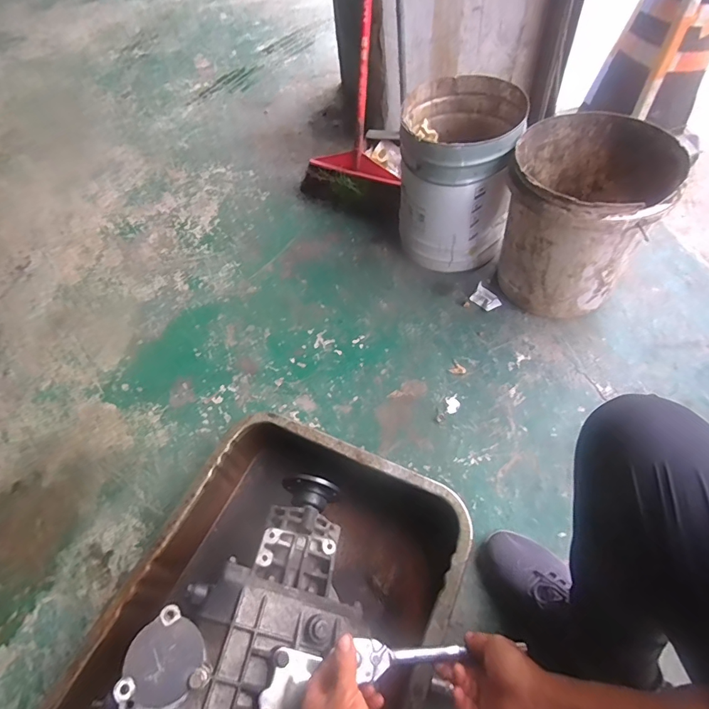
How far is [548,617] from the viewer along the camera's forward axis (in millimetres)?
614

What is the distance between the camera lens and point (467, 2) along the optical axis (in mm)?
1068

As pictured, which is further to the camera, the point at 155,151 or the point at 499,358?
the point at 155,151

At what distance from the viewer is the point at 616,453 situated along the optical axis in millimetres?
364

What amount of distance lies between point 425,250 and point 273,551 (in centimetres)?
72.7

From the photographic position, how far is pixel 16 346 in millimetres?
1058

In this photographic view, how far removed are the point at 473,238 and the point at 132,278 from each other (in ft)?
2.894

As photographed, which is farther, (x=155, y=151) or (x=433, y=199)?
(x=155, y=151)

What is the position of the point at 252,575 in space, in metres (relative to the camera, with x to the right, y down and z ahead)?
(-0.134, 0.290, 0.578)

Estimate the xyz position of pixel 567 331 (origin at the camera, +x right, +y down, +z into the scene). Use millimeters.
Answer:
(463, -52, 937)

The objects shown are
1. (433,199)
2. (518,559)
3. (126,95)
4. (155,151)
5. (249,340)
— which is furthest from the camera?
(126,95)

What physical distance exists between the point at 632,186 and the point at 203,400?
989 mm

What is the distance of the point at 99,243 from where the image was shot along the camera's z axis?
1232 millimetres

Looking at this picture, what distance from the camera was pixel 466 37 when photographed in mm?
1126

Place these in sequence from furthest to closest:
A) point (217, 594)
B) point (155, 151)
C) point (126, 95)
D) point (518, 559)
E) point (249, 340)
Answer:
point (126, 95)
point (155, 151)
point (249, 340)
point (518, 559)
point (217, 594)

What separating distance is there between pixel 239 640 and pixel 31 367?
859 mm

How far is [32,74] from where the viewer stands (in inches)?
76.23

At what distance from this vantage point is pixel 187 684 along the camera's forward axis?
0.444 metres

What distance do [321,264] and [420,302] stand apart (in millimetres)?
280

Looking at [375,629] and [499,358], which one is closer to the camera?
[375,629]

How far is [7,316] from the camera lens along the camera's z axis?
111.3 centimetres

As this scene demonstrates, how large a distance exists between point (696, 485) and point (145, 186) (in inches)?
60.72

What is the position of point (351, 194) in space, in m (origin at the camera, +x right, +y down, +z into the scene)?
(-0.009, -0.442, 1.169)
